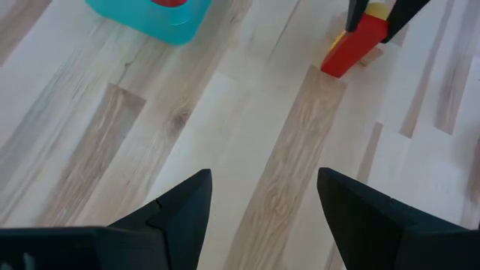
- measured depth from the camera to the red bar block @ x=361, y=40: 211 mm
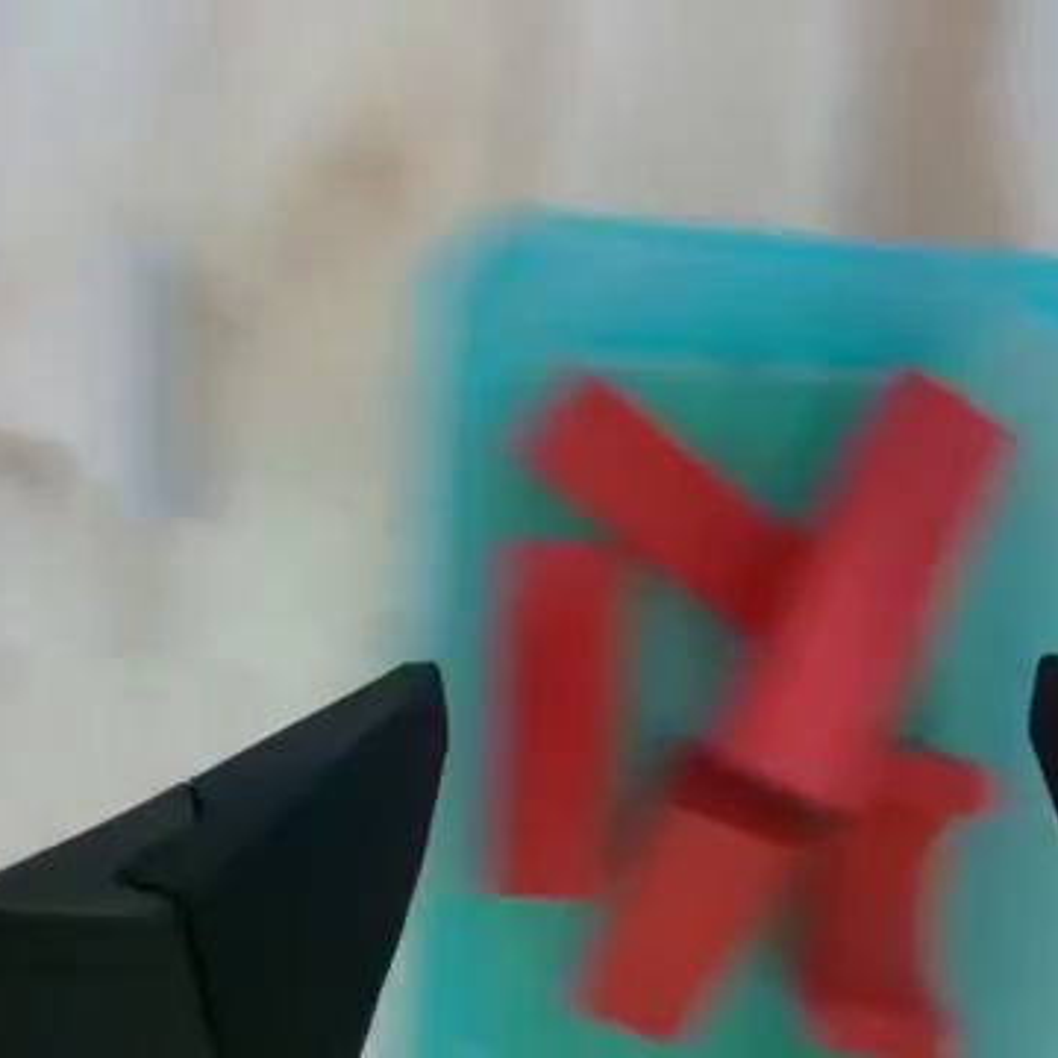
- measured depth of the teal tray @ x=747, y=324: 206 mm
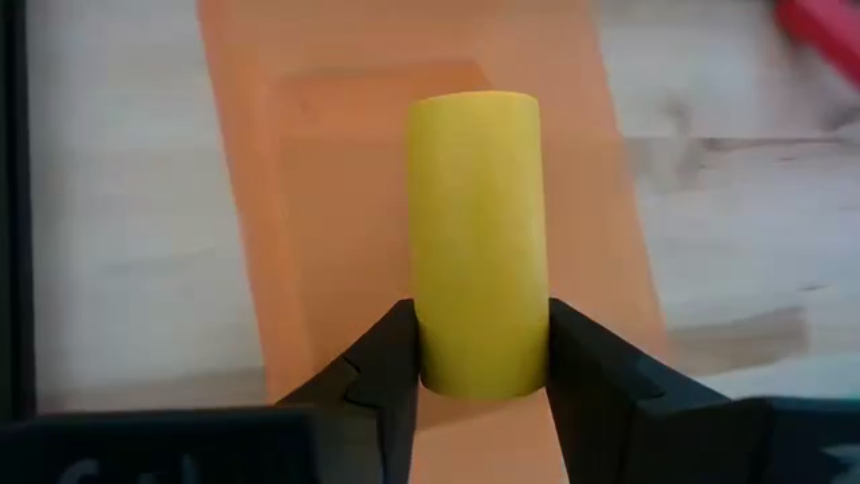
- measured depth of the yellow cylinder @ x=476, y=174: 85 mm
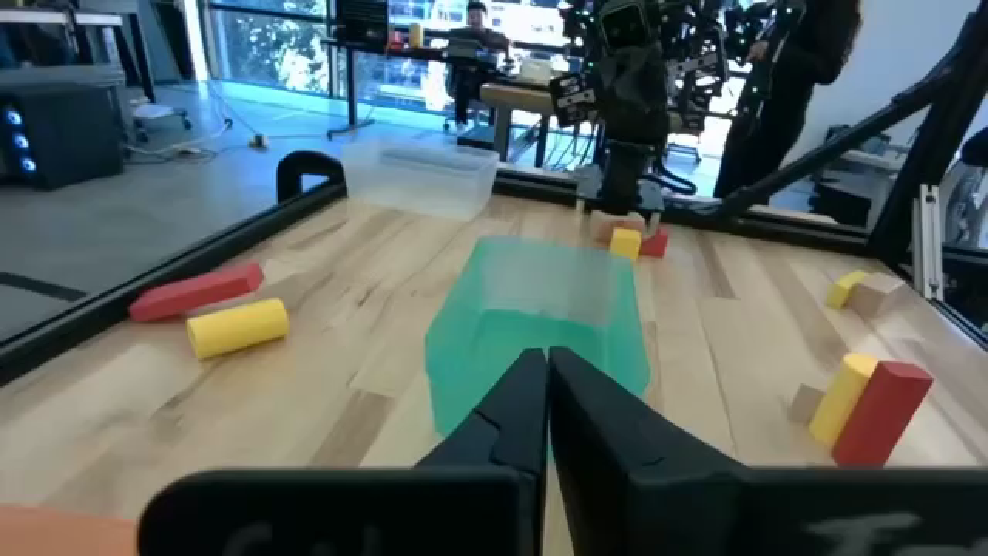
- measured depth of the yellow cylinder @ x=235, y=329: 345 mm
